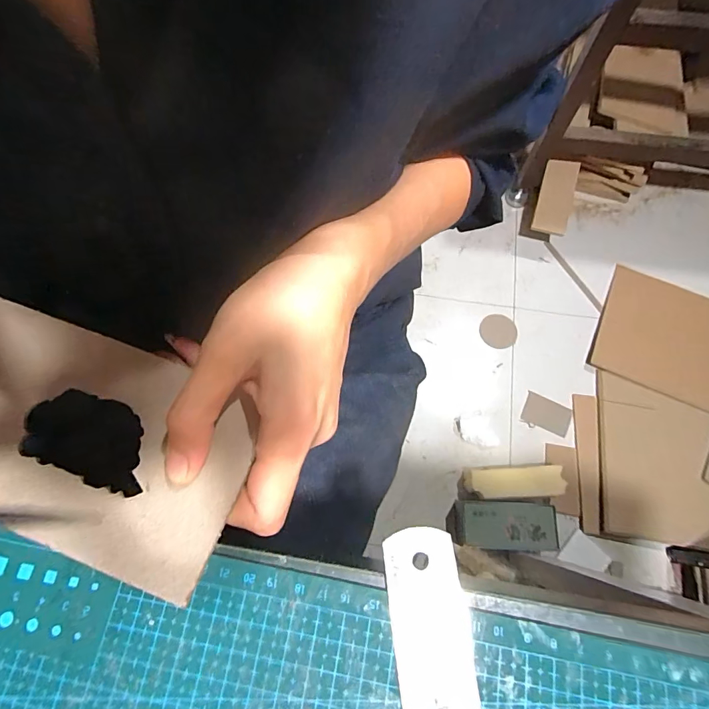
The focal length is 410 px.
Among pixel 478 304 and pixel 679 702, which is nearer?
pixel 679 702

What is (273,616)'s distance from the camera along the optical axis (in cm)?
15.9

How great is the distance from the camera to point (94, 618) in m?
0.159

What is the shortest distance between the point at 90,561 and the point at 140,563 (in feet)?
0.065

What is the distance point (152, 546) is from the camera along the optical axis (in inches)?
6.53

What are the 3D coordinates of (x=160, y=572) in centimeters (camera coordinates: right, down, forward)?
(-7.7, 8.6, 16.1)

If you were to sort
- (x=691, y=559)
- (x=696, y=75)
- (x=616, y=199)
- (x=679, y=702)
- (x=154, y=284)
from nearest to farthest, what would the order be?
(x=679, y=702) < (x=154, y=284) < (x=691, y=559) < (x=616, y=199) < (x=696, y=75)

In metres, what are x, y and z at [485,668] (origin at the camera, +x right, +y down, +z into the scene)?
(0.049, 0.117, 0.152)

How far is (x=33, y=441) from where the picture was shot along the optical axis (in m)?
0.184

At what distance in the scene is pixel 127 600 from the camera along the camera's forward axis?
0.161 meters

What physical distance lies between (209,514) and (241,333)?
77 mm

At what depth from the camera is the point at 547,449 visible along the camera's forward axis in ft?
3.070

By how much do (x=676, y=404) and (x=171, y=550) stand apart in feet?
3.714

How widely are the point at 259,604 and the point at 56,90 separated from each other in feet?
0.847

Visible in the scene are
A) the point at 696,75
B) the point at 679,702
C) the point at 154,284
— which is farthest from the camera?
the point at 696,75

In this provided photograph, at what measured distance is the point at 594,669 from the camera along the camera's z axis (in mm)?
150

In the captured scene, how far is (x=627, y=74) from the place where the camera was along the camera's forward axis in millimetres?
1207

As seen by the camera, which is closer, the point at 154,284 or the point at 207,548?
the point at 207,548

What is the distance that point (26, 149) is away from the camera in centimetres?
20.7

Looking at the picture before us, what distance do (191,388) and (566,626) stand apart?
17.5cm

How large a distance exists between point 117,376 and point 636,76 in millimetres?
1596

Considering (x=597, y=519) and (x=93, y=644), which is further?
(x=597, y=519)

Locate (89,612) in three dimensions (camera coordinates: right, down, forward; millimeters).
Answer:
(-104, 101, 160)
